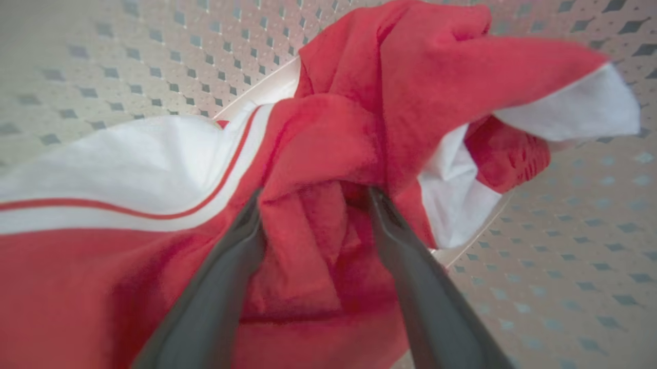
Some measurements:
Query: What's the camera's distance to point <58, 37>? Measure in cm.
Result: 8cm
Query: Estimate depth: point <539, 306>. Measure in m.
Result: 0.12m
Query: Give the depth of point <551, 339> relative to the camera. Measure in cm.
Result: 10cm
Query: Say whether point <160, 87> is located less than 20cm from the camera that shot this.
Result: Yes
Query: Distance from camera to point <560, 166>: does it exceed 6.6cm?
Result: Yes
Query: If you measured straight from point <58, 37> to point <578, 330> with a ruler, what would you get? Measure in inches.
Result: 9in
